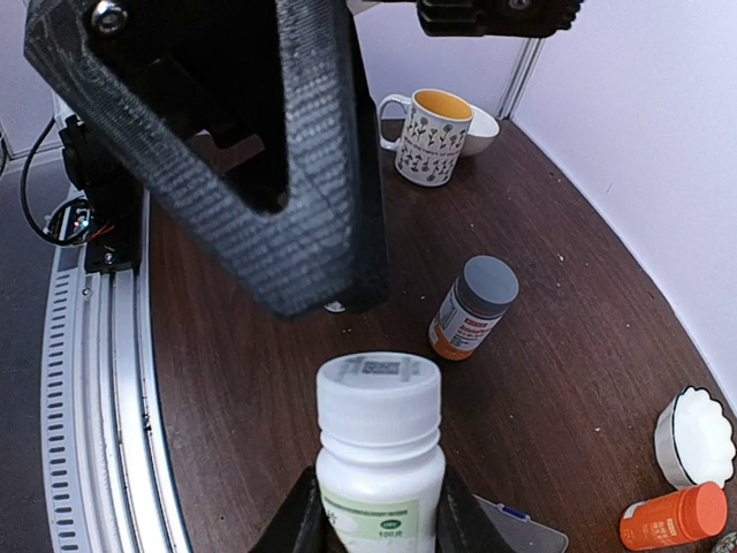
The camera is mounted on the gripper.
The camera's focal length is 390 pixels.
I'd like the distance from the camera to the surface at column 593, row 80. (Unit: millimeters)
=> About 589 millimeters.
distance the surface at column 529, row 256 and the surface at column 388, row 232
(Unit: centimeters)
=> About 19.7 centimeters.
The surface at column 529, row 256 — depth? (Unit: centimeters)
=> About 50.7 centimeters.
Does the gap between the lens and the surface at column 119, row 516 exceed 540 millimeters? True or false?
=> False.
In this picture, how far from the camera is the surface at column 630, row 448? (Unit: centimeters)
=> About 34.9 centimeters.
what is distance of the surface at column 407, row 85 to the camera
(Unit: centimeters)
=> About 69.2 centimeters.
